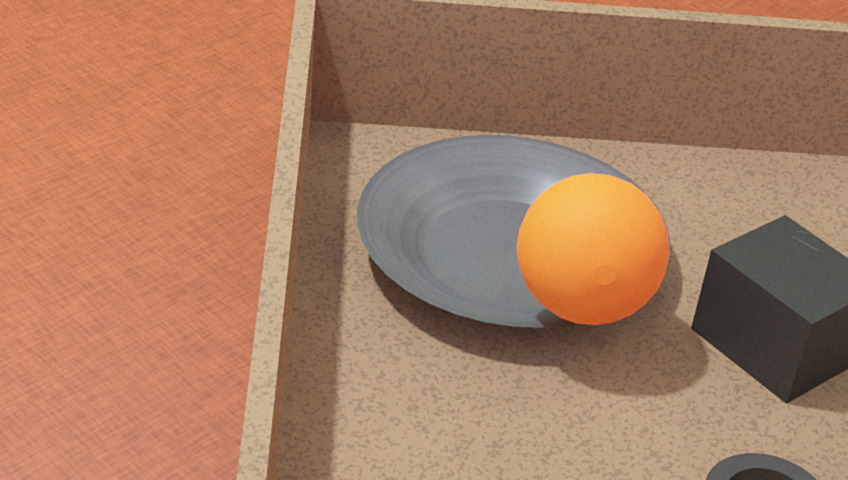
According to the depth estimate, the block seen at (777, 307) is 608mm from the camera.
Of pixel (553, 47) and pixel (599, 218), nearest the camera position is pixel (599, 218).
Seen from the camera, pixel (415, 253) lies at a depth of 669mm.
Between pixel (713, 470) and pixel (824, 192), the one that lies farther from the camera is pixel (824, 192).
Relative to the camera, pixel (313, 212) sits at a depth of 698mm.
